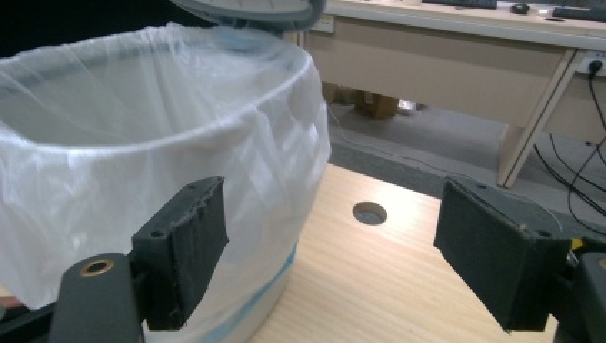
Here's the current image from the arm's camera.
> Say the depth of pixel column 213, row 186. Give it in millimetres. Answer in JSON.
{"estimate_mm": 88}
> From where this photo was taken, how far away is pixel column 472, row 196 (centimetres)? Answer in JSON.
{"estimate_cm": 7.9}
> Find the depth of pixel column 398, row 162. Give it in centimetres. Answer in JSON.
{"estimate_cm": 166.9}
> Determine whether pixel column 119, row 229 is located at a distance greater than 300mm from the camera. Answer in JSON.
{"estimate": false}
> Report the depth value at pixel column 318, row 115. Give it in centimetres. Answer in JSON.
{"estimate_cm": 22.9}
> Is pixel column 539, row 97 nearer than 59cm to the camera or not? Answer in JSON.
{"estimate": false}
